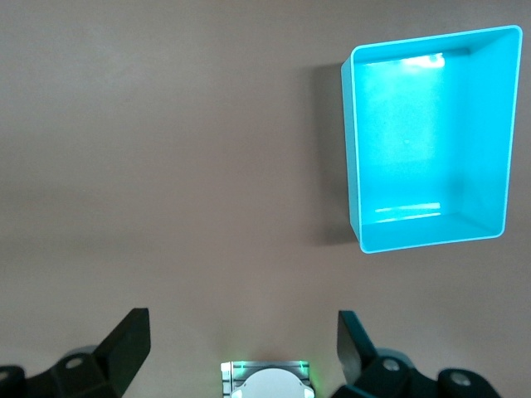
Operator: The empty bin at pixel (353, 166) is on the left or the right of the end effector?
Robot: right
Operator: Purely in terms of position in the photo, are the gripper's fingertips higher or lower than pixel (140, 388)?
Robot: higher
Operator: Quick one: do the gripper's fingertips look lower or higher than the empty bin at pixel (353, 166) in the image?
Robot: lower
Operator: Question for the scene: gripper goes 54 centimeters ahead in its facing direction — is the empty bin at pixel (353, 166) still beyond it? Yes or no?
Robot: no
